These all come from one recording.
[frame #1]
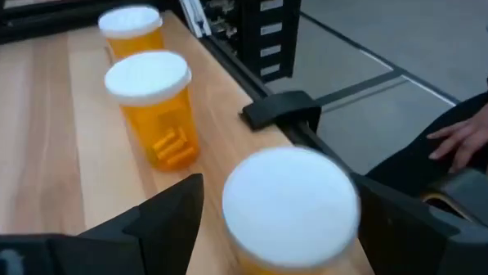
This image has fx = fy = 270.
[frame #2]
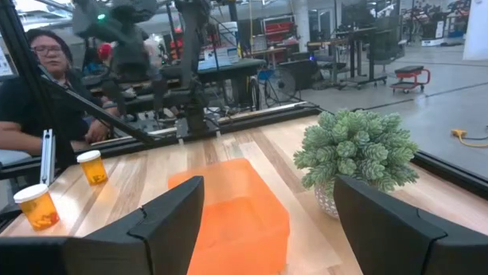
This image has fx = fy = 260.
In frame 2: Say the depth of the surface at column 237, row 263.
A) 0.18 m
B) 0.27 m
B) 0.27 m

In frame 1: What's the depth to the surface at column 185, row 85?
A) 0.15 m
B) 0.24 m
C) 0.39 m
A) 0.15 m

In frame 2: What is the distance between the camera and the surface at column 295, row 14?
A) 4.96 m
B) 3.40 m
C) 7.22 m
B) 3.40 m

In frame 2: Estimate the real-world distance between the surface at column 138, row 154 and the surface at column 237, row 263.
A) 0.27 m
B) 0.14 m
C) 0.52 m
C) 0.52 m

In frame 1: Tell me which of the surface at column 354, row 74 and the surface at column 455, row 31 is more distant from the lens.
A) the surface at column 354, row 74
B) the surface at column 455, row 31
B) the surface at column 455, row 31

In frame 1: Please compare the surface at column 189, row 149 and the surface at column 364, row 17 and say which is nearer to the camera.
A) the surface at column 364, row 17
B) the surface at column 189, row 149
B) the surface at column 189, row 149

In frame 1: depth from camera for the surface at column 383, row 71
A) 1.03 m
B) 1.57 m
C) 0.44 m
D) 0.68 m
B) 1.57 m

